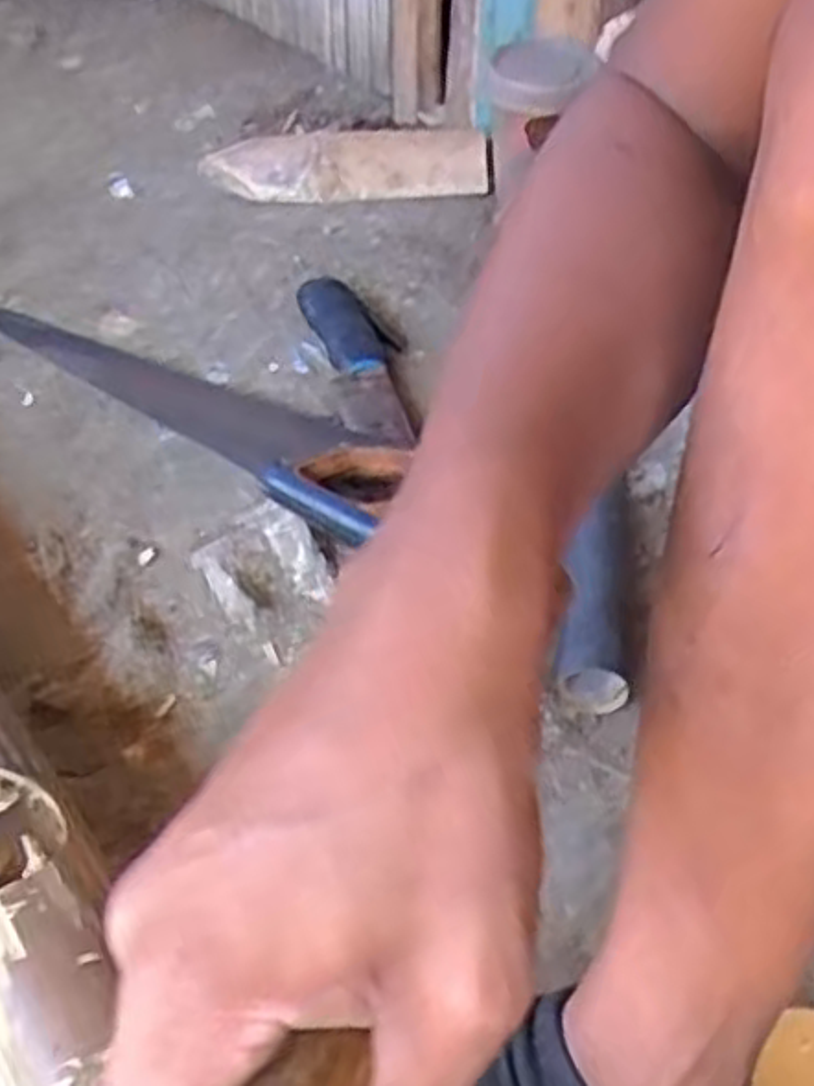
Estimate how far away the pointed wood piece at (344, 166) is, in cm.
112.6
